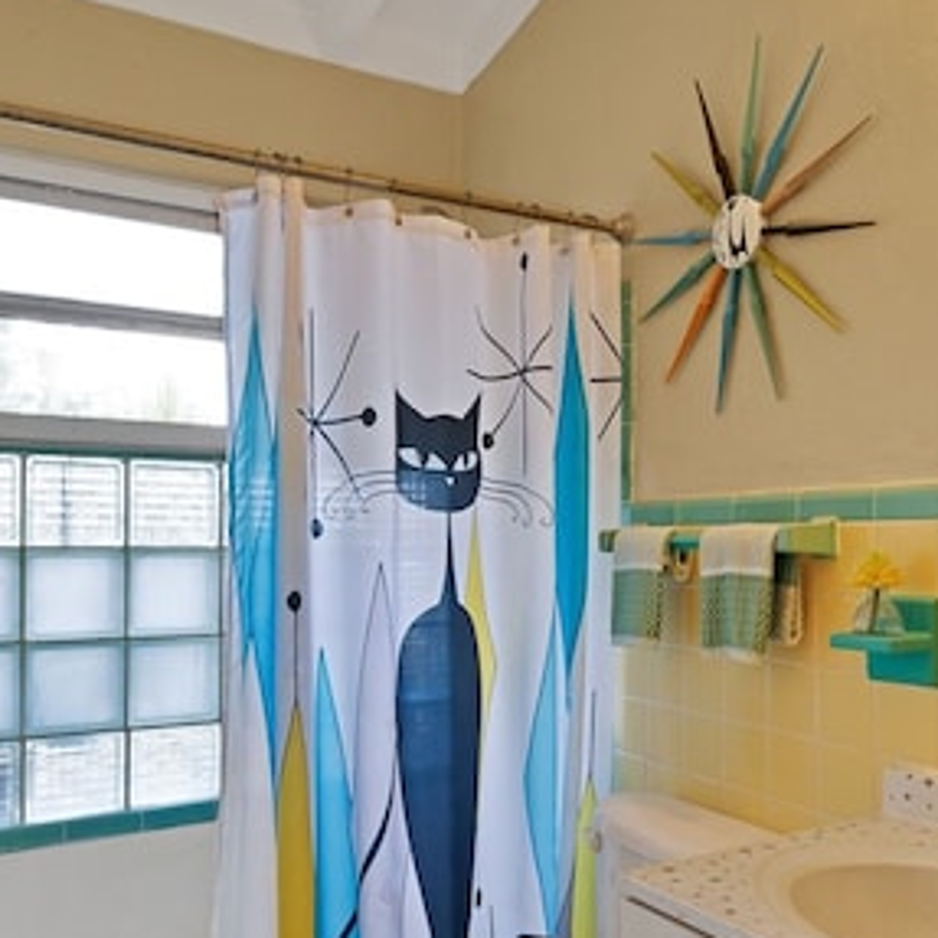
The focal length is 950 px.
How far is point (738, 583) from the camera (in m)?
1.575
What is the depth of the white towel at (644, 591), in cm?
179.0
